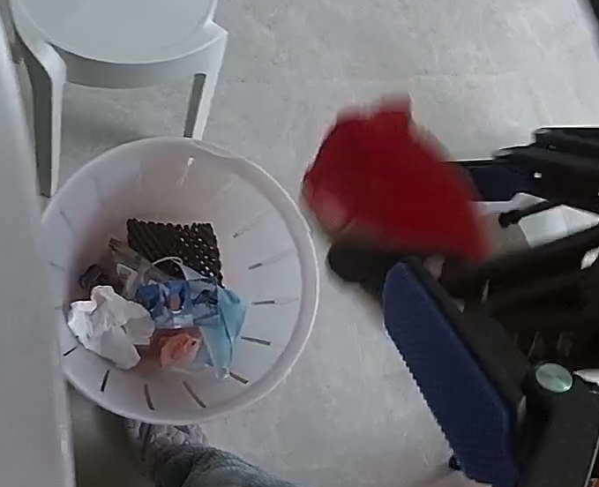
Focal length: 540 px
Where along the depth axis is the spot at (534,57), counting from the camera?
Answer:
I'd estimate 147.2 cm.
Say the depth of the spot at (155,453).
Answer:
Around 87.6 cm.
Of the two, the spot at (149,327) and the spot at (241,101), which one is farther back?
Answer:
The farther one is the spot at (241,101).
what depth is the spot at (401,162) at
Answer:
I'd estimate 19.5 cm.
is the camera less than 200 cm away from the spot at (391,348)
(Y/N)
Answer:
Y.
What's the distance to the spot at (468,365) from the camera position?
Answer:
It's roughly 9.0 cm from the lens.
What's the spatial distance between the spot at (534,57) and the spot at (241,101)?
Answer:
It comes to 95.8 cm.
